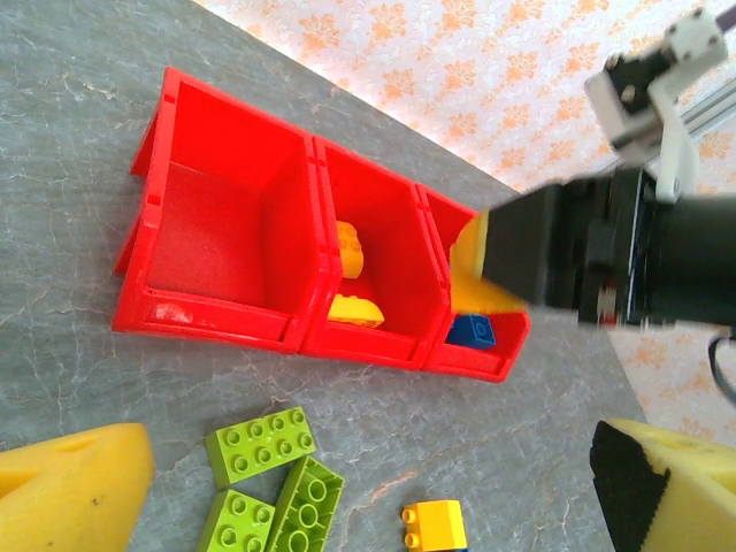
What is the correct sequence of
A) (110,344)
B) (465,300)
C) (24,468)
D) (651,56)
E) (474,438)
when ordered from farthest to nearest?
(474,438)
(110,344)
(465,300)
(651,56)
(24,468)

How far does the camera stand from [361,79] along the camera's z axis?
65.7 cm

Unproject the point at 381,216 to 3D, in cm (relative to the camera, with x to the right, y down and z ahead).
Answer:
(1.9, -6.2, 46.4)

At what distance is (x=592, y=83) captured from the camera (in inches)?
8.39

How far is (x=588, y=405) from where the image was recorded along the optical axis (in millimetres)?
613

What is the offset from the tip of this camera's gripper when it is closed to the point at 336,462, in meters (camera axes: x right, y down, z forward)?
(-0.020, 0.100, 0.235)

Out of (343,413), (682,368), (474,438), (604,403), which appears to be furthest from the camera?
(682,368)

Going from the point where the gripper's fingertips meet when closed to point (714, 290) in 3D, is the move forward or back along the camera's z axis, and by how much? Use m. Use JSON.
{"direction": "forward", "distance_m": 0.078}

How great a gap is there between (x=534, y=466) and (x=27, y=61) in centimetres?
57.8

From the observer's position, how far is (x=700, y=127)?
78.7 centimetres

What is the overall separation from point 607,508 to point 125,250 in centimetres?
27.6

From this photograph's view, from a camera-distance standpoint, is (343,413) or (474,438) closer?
(343,413)

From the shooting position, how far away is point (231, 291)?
344 millimetres

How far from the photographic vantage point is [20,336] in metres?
0.246

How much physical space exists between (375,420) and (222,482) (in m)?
0.141

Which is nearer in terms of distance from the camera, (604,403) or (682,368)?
(604,403)

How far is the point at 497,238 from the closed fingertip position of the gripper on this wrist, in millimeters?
151

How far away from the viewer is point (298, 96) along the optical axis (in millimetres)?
554

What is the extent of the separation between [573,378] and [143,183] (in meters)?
0.578

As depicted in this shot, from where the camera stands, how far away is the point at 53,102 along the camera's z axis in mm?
334

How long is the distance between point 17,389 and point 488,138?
0.750 m

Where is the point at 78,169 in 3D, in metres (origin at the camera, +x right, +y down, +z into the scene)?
(-0.202, -0.077, 0.319)

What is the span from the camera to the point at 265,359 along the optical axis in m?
0.335

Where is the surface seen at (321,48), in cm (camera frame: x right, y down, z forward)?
(-5.6, -31.1, 61.3)

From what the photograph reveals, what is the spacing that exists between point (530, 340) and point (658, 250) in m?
0.441

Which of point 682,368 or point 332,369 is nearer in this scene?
point 332,369

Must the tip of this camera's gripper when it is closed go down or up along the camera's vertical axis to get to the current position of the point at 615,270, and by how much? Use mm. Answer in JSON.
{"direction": "up", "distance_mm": 37}
